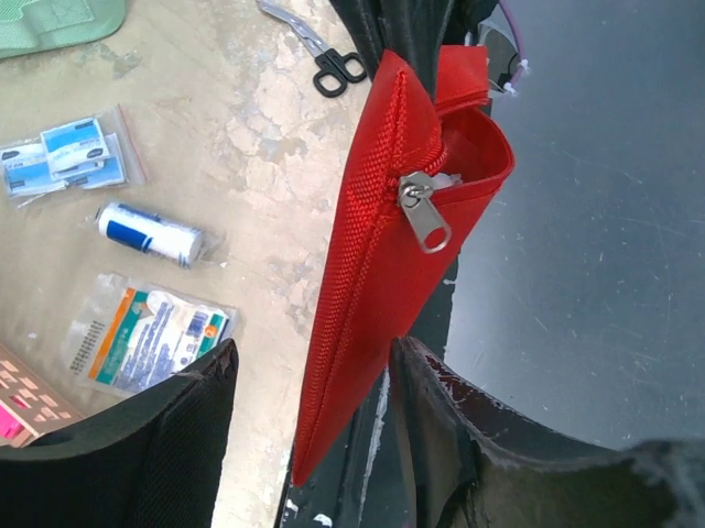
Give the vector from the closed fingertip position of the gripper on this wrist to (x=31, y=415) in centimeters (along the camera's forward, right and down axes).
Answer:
(15.8, -20.3, 7.4)

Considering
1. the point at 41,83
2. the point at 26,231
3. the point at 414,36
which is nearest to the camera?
the point at 414,36

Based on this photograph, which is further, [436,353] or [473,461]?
[436,353]

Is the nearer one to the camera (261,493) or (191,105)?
(261,493)

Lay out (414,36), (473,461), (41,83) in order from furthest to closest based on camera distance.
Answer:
(41,83) → (414,36) → (473,461)

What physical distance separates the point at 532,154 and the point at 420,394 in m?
0.442

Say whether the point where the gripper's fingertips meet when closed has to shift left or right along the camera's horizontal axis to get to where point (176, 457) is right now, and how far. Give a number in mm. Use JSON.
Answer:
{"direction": "left", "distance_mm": 25}

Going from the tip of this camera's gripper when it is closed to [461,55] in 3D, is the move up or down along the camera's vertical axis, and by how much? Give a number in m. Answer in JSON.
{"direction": "up", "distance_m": 0.119}

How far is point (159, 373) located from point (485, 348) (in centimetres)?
28.4

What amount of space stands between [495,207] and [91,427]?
441mm

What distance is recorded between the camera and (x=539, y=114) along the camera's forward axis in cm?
51.0

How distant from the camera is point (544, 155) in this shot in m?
0.497

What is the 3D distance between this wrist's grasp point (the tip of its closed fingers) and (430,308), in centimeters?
29.7

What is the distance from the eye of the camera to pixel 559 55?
535 mm

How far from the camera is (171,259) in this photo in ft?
1.340

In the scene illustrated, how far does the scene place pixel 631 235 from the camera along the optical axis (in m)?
0.486

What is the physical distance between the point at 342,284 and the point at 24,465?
9.3cm

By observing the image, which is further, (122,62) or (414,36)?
(122,62)

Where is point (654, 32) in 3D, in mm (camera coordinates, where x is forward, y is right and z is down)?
(562, 359, -275)

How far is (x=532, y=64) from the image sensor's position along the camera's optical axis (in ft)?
1.729

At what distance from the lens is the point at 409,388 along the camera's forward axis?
126 mm

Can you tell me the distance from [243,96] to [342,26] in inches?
5.41

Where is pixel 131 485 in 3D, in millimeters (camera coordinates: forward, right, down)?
(73, -35, 35)

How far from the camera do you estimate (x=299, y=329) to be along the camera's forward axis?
0.420m

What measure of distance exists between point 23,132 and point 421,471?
0.478 m

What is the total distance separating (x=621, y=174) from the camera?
50.3 centimetres

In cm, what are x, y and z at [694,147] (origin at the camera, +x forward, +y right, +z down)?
(52.5, 37.9, -12.9)
